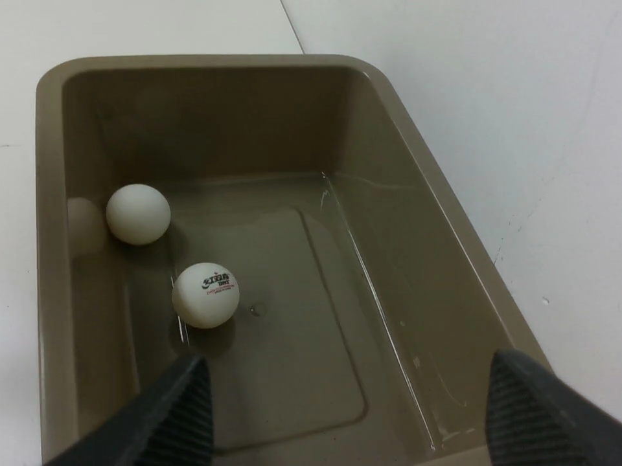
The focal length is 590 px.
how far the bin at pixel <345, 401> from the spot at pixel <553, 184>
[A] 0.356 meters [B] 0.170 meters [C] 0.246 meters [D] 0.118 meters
B
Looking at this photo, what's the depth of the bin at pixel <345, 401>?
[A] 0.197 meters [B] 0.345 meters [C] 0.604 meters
B
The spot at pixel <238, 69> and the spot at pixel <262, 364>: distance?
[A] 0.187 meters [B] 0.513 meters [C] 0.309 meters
A
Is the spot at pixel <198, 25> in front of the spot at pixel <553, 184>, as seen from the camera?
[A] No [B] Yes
A
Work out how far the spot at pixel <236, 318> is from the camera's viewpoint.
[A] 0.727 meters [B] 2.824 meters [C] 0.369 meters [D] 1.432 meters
C
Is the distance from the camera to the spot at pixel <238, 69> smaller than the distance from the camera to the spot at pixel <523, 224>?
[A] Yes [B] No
B
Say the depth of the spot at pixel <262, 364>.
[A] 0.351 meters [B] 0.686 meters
A
